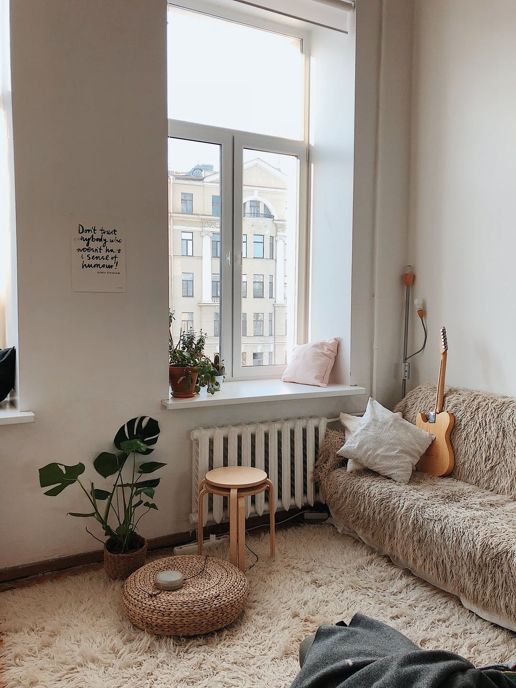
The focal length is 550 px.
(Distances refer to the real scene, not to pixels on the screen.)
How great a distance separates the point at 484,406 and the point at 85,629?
1976mm

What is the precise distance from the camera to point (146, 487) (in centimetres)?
239

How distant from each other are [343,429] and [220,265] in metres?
1.16

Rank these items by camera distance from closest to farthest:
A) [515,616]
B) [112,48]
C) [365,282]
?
1. [515,616]
2. [112,48]
3. [365,282]

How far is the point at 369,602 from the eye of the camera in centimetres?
218

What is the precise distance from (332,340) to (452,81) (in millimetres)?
1550

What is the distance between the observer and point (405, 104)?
320 centimetres

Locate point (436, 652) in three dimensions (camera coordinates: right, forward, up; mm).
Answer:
(365, 1119, -633)

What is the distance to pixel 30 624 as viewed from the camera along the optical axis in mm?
2016

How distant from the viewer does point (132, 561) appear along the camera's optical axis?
232 cm

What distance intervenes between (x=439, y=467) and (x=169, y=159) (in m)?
2.15

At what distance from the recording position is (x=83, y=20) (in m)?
2.34

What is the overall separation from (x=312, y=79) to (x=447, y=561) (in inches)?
110

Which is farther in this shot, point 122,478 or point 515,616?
point 122,478

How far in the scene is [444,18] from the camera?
3002 mm

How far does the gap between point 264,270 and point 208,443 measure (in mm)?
1157

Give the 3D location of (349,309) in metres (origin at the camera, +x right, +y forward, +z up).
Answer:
(0.52, 3.12, 0.19)

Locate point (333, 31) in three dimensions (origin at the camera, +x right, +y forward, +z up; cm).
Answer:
(43, 316, 181)

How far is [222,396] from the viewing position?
2729 mm

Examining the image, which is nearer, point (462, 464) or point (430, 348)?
point (462, 464)

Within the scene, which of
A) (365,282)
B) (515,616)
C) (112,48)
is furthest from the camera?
(365,282)

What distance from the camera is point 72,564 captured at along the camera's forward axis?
2.46 meters
